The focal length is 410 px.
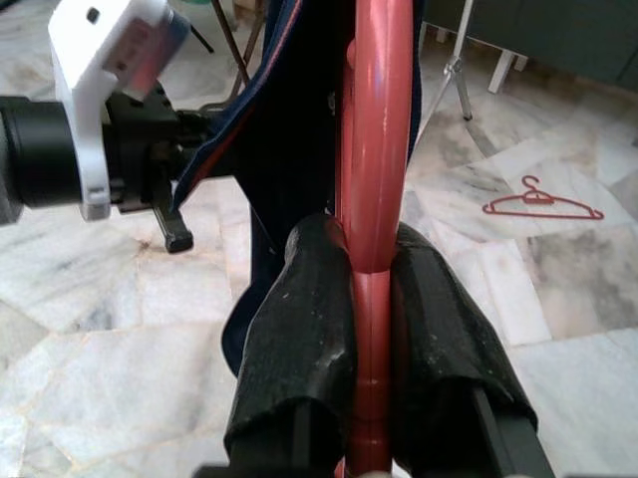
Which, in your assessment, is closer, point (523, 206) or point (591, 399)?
point (591, 399)

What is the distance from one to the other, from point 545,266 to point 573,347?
0.234 meters

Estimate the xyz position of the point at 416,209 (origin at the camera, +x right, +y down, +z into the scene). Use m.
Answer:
(0.297, -0.085, 1.249)

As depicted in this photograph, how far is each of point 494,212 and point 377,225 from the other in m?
1.290

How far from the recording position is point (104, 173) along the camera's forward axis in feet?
0.593

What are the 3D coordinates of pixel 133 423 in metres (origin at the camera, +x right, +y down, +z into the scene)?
(-0.396, 0.395, 0.857)

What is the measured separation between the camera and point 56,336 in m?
0.976

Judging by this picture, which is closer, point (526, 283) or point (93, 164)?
point (93, 164)

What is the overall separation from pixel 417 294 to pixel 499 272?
114.4 centimetres

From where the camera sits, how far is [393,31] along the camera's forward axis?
63 mm

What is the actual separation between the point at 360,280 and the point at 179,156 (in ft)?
0.544

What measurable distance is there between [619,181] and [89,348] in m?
1.641

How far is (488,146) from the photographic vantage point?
1445 mm

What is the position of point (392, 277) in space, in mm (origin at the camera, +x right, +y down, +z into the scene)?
(13, 7, 71)

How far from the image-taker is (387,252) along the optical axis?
6.9cm

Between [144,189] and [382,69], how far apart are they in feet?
0.570

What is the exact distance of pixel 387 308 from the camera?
0.069m

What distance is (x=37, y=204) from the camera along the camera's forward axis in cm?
18.0

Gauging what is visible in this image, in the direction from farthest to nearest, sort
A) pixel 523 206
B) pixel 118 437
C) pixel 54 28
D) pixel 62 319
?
1. pixel 523 206
2. pixel 62 319
3. pixel 118 437
4. pixel 54 28

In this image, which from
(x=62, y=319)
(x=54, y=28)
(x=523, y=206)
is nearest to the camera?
(x=54, y=28)

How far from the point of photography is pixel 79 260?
1115mm

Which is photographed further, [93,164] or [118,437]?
[118,437]

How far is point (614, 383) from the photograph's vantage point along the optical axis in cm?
91.4
